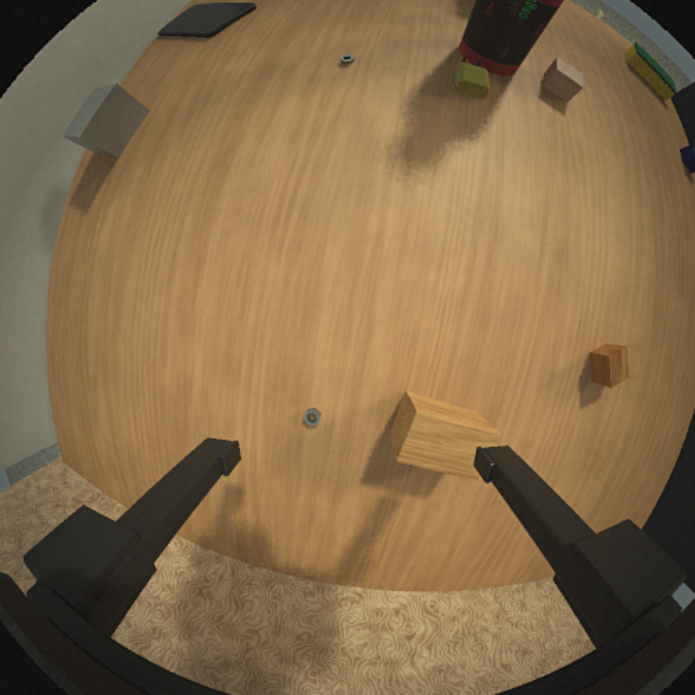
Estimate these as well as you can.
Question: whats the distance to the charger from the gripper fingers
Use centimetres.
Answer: 25.9 centimetres

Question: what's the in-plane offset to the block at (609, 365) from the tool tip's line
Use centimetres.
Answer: Right by 17.8 centimetres; up by 2.7 centimetres

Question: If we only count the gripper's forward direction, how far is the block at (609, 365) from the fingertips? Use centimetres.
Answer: 4.4 centimetres

